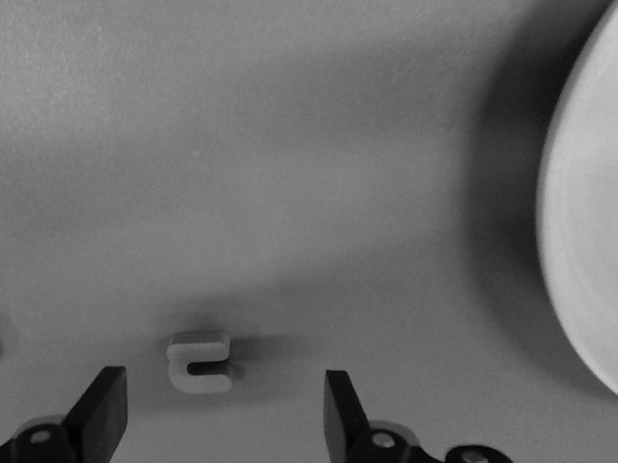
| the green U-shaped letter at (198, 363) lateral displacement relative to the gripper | 1 cm to the left |
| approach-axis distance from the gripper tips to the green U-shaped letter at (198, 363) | 2 cm |
